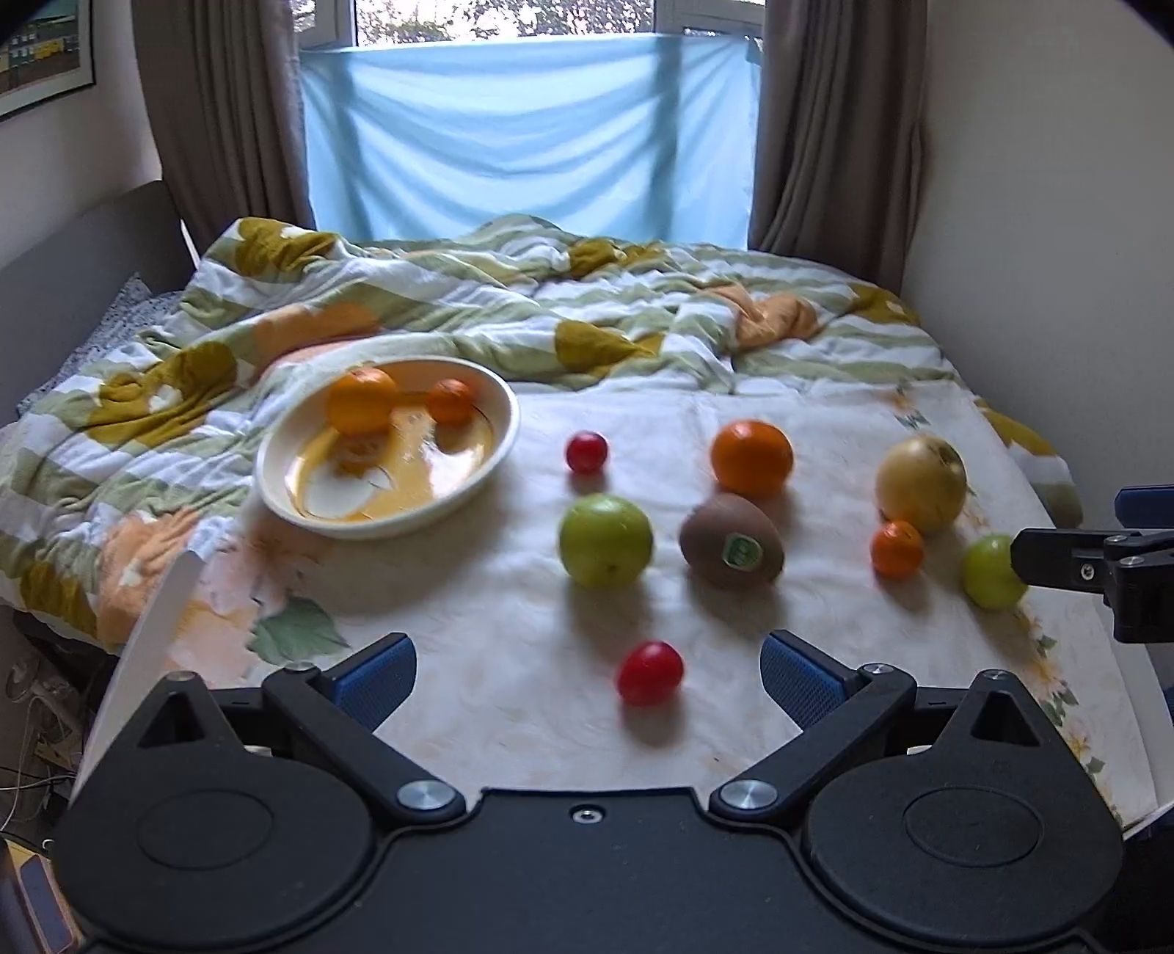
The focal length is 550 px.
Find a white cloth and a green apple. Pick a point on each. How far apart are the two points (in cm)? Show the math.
White cloth: at (514, 588), depth ~ 31.1 cm
Green apple: at (606, 540), depth ~ 28.5 cm
Gap across the image ~ 5.9 cm
Depth gap = 31.1 - 28.5 = 2.6 cm
Distance = sqrt(gap across the image**2 + depth gap**2) = sqrt(5.9**2 + 2.6**2) = 6.4 cm
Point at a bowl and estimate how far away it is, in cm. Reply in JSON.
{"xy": [470, 485], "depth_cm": 32.1}
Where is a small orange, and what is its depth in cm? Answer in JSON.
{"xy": [897, 550], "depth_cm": 30.0}
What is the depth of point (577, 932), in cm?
4.1
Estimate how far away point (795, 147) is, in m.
1.106
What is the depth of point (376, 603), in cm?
30.0
